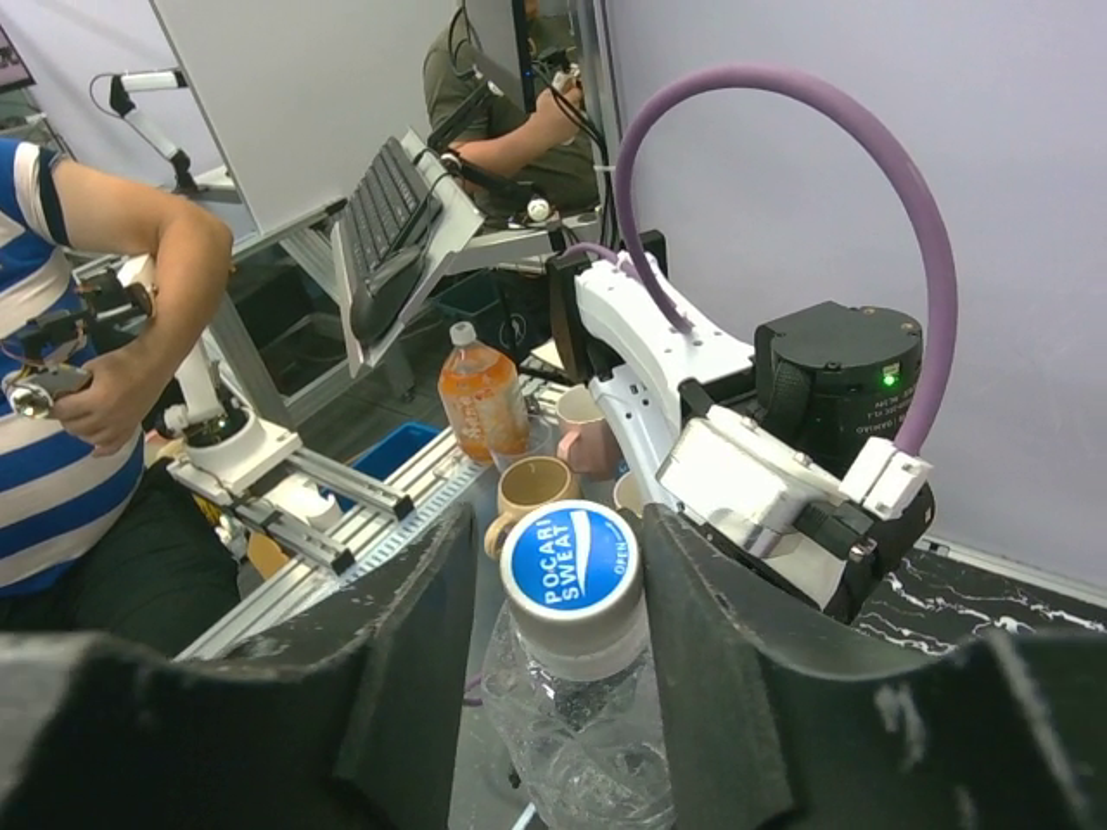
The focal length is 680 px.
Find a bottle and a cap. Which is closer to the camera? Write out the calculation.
Bottle: pixel (478, 381), depth ≈ 87.5 cm
Cap: pixel (571, 562), depth ≈ 13.9 cm
Compare the depths: 13.9 < 87.5
Closer: cap
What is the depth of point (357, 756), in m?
0.06
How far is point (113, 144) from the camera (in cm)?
290.9
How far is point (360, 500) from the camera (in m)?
0.94
